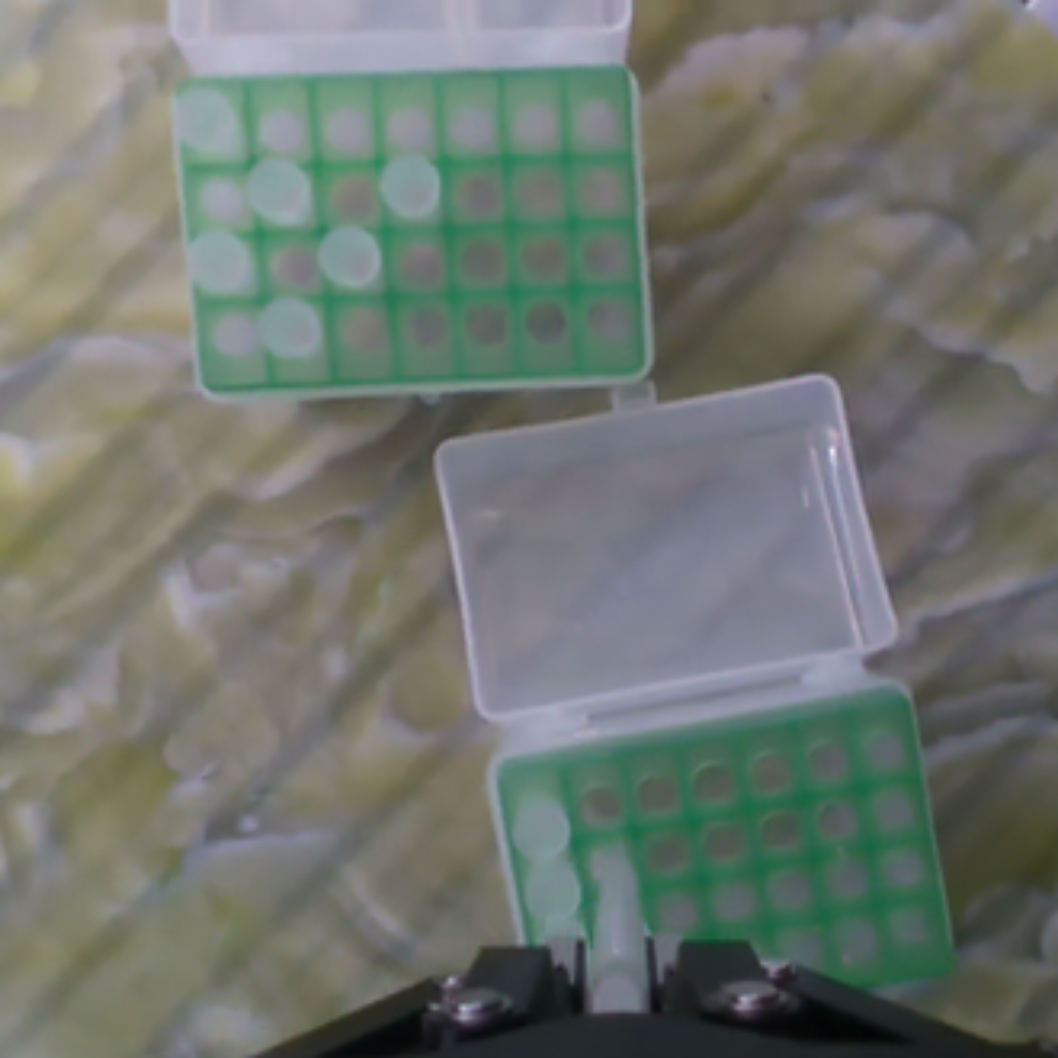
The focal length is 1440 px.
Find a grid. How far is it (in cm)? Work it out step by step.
Position in the image: (415, 206)
Edge pixels: (186, 238), (641, 226)
Apparent size = √((641 − 186)² + (238 − 226)²) = 455 px
True size ≈ 12.0 cm
Distance = focal length × true size ÷ apparent size = 1440 × 12.0 ÷ 455 = 38.0 cm
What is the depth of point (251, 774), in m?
0.536
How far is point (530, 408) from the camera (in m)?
0.534
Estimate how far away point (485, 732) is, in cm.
54.1
